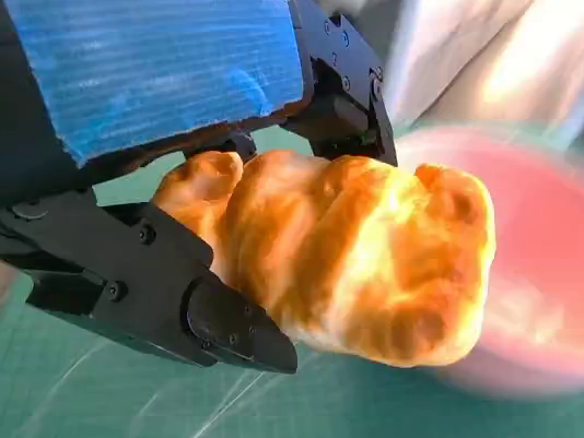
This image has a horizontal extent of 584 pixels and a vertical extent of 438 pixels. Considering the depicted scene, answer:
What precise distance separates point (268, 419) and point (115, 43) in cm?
24.1

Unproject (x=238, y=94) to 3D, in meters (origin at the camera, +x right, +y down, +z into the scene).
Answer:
(-0.008, -0.020, 0.069)

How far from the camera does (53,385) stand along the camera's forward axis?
25.2 cm

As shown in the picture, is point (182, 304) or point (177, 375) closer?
point (182, 304)

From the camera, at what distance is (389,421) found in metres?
0.260

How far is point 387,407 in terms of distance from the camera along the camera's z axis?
10.49 inches

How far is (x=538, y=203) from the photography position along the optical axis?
32.6cm

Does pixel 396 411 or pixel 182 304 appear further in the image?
pixel 396 411

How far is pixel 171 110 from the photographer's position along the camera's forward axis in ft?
0.206

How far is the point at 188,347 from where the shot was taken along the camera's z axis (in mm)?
85

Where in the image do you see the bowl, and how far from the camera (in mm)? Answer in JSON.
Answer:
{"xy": [577, 269], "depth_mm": 295}

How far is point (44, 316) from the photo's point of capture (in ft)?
0.935

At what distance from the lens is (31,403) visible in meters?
0.242

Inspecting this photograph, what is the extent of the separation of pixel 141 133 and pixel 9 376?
26.0 centimetres

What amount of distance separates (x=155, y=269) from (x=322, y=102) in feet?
0.194

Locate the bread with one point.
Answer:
(348, 258)

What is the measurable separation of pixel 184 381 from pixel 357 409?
0.355ft

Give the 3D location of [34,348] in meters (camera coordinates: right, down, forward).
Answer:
(-0.157, 0.080, 0.267)

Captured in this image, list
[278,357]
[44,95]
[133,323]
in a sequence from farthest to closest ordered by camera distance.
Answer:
[278,357], [133,323], [44,95]
